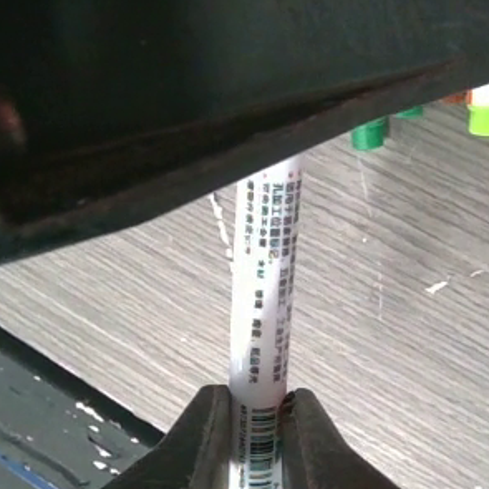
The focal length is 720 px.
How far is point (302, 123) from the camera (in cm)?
8.2
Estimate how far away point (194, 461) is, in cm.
9.9
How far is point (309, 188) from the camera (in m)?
0.219
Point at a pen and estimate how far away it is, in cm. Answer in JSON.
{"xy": [269, 193], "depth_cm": 11.8}
